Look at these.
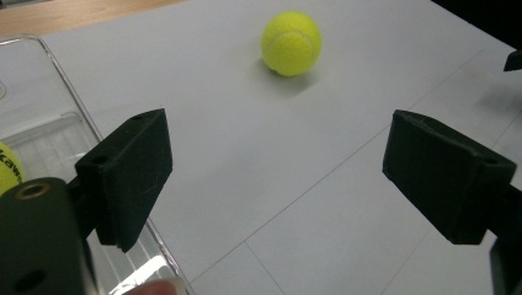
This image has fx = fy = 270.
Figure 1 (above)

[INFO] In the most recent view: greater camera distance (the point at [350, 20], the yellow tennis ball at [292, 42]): The point at [350, 20]
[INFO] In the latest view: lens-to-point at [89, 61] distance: 27 centimetres
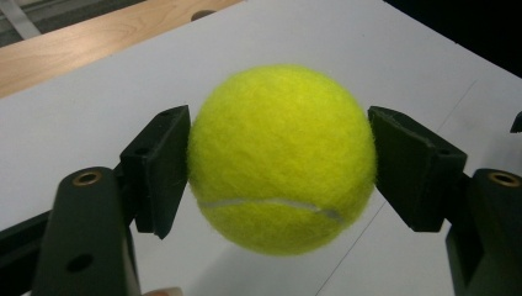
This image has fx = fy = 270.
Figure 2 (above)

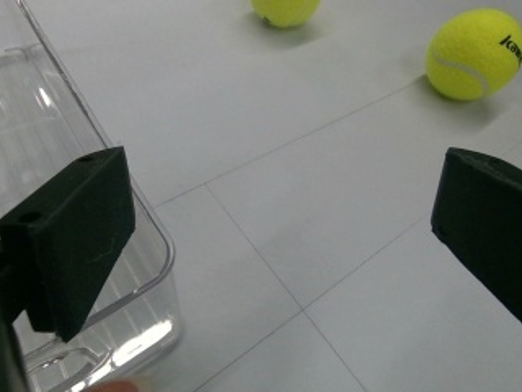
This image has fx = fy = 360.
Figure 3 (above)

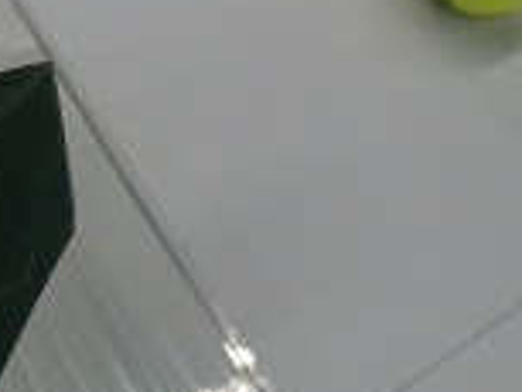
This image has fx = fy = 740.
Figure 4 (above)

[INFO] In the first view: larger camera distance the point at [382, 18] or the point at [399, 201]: The point at [382, 18]
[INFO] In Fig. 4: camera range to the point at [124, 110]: 27 centimetres
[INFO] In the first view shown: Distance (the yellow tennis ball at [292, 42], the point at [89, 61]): 21 centimetres
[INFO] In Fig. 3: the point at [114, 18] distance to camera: 31 centimetres
